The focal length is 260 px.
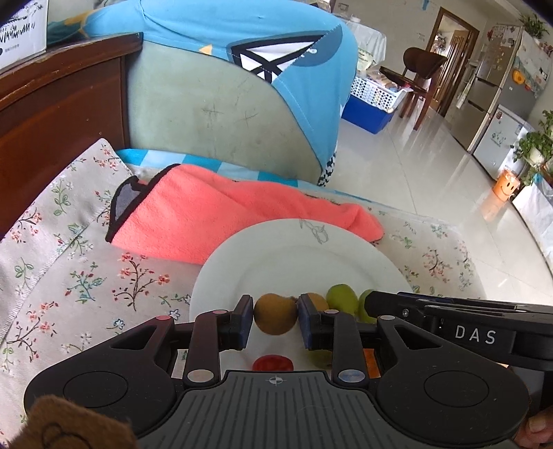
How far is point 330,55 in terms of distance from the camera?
238mm

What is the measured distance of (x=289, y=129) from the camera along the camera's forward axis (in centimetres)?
31.2

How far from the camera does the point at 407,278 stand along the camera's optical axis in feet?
0.872

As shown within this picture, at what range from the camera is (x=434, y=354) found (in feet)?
0.201

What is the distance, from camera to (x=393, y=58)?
276.9cm

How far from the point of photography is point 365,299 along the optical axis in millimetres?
177

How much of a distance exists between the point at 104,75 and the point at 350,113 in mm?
1620

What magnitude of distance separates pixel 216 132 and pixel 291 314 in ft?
0.947

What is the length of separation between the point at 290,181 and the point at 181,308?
231mm

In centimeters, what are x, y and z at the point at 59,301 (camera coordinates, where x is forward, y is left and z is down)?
(15.9, 18.7, 5.4)

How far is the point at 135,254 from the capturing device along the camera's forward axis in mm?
213

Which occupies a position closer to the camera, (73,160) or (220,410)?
(220,410)

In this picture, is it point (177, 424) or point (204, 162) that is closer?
point (177, 424)

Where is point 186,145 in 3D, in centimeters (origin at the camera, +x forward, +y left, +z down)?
(35.3, 13.5, -14.0)

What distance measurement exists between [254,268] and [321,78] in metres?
0.231

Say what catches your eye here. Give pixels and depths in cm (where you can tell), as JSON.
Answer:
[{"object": "white plate", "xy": [294, 249], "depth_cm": 24.1}, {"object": "brown kiwi", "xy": [275, 313], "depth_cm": 13.6}, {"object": "dark wooden cabinet", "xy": [52, 121]}, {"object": "red tomato", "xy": [272, 363], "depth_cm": 15.5}, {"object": "pink towel", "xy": [214, 214], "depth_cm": 23.4}]

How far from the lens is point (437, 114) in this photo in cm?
325.5

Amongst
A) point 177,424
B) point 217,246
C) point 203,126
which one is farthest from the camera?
point 203,126
